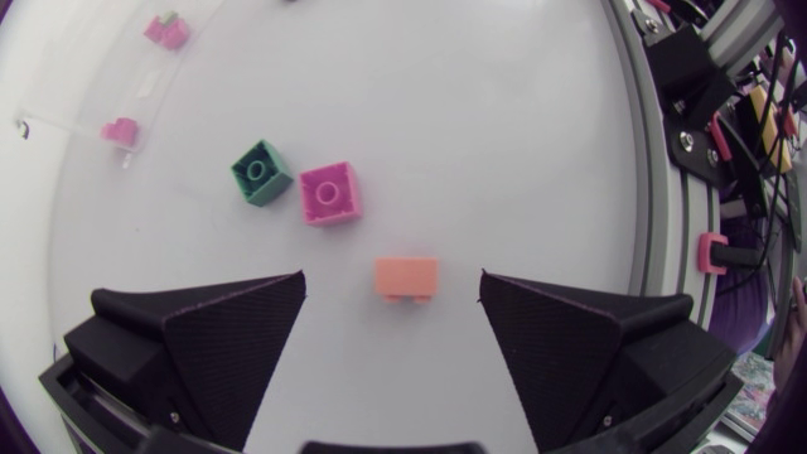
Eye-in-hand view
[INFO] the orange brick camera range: 13.9 cm.
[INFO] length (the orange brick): 3.2 cm.
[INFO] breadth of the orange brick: 2.0 cm.
